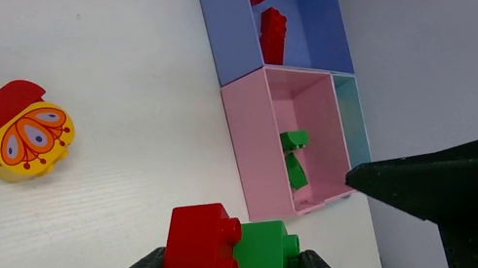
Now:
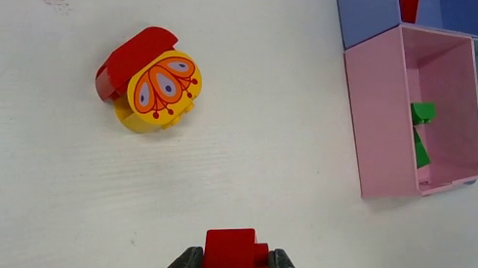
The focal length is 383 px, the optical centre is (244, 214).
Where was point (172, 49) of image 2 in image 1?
[40, 100]
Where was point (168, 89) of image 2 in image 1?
[38, 139]
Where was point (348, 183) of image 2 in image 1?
[235, 209]
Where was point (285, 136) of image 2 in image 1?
[169, 172]
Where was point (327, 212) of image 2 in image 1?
hidden
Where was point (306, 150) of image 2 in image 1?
[191, 182]
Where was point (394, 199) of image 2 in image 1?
[281, 218]
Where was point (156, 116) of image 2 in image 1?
[27, 167]
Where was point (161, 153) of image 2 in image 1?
[39, 200]
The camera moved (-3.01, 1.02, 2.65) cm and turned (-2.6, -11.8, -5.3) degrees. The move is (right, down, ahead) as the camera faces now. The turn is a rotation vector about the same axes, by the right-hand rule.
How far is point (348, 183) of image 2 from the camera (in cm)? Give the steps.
Same point in image 1: (235, 209)
Lens distortion: small
Corrected for the turn = (235, 209) rotated by (2.6, 11.8, 5.3) degrees = (316, 194)
Shift in x = 316 - 348 = -32 px
Pixels from centre = 316 - 244 = 72 px
Depth = (focal length × move right - pixels from centre × move ahead) / shift = (383 × (-3.01) - 72 × 2.65) / (-32) = (-1152.83 - 190.8) / (-32) = -1343.63 / (-32) = 42.0 cm
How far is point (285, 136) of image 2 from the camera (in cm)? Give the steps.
Same point in image 1: (169, 172)
Lens distortion: small
Corrected for the turn = (169, 172) rotated by (2.6, 11.8, 5.3) degrees = (253, 152)
Shift in x = 253 - 285 = -32 px
Pixels from centre = 253 - 244 = 9 px
Depth = (focal length × move right - pixels from centre × move ahead) / shift = (383 × (-3.01) - 9 × 2.65) / (-32) = (-1152.83 - 23.85) / (-32) = -1176.68 / (-32) = 36.8 cm
